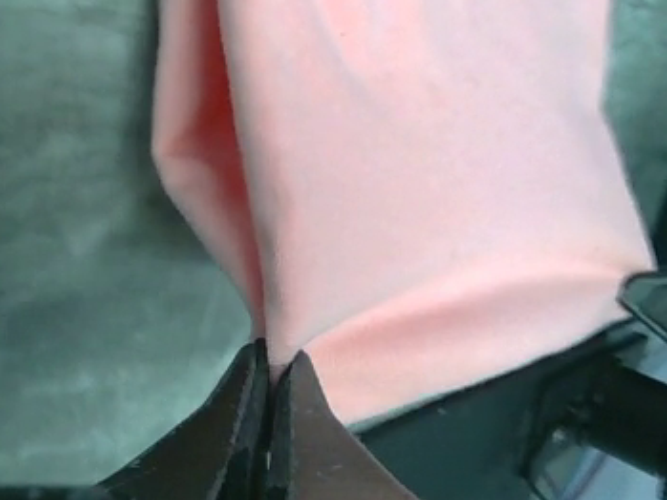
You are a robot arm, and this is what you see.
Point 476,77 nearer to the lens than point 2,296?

no

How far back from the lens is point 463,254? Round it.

Maybe 25 cm.

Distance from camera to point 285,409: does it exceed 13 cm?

no

